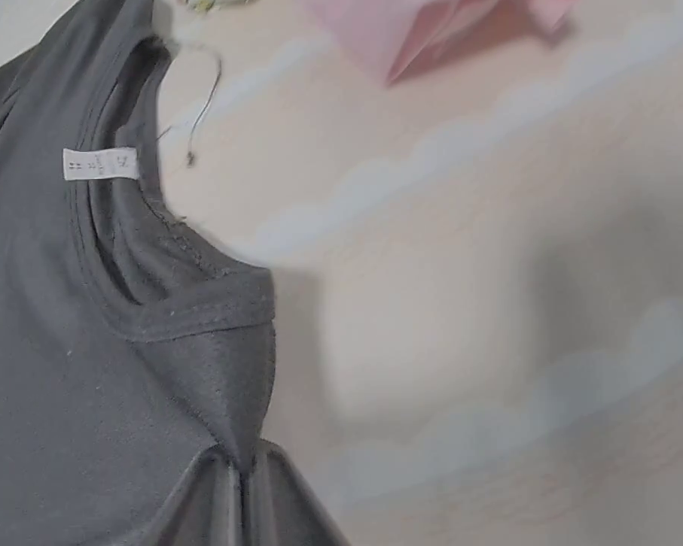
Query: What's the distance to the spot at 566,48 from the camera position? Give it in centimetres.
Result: 11.6 cm.
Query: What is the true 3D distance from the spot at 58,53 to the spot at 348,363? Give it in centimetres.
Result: Close to 26.9 cm.
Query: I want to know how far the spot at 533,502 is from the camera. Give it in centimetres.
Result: 8.6 cm from the camera.
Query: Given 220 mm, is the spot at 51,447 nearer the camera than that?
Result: Yes
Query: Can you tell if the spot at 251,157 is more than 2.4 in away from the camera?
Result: Yes
